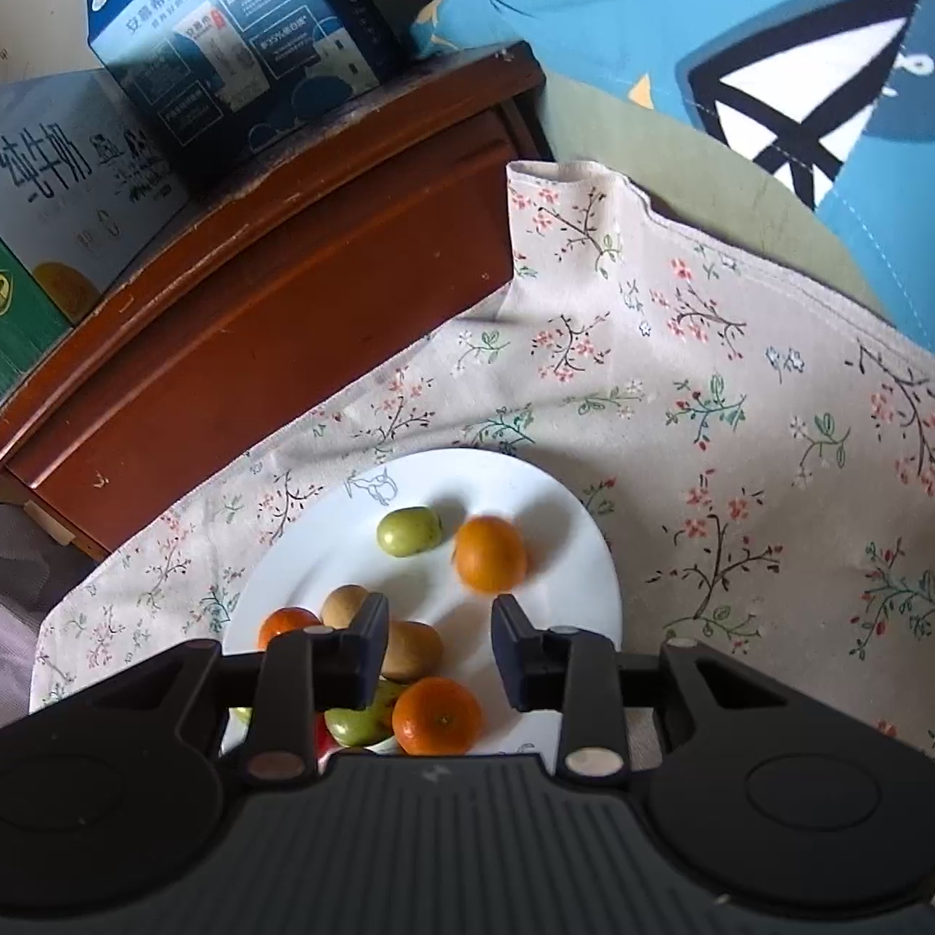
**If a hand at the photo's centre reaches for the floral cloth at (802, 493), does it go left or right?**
right

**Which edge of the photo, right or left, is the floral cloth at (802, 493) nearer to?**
right

